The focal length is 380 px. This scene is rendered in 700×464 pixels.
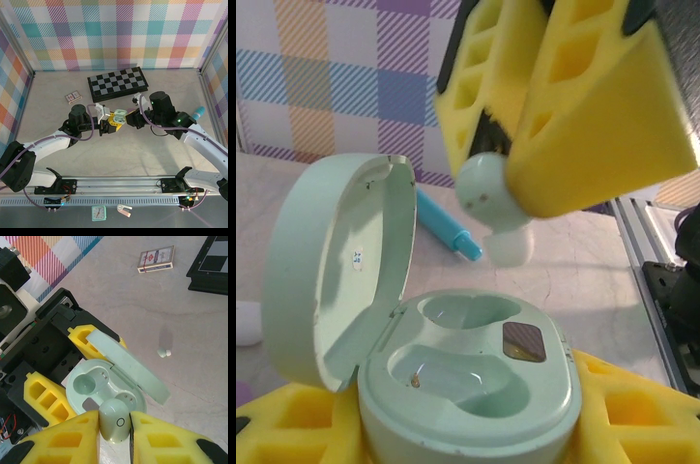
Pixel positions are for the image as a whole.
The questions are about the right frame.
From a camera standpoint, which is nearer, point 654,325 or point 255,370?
point 255,370

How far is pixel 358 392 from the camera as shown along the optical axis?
62 millimetres

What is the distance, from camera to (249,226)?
497 millimetres

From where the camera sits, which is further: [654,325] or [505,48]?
[654,325]

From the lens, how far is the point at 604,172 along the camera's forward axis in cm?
7.7

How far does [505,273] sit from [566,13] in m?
0.408

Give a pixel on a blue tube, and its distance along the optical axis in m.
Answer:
(450, 227), 0.496 m

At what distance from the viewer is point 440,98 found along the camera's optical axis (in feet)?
0.364

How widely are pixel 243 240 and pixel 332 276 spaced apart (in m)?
0.476

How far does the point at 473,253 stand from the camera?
0.472m

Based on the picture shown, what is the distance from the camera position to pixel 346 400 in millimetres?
65

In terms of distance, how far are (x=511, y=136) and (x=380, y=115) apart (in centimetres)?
65.2

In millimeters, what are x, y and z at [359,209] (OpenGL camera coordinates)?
(-23, 5, -82)

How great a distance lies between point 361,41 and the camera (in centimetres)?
63.5

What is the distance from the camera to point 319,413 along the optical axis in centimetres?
6.7

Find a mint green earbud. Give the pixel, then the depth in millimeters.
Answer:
(491, 205), 79 millimeters

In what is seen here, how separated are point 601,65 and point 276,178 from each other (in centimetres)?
64.8

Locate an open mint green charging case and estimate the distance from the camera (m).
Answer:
[466,379], 0.067 m

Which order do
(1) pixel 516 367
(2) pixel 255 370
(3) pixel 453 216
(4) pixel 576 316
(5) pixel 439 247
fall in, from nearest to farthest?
1. (1) pixel 516 367
2. (2) pixel 255 370
3. (4) pixel 576 316
4. (5) pixel 439 247
5. (3) pixel 453 216

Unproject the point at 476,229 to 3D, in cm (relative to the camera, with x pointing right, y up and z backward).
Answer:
(1.2, 0.4, -55.4)
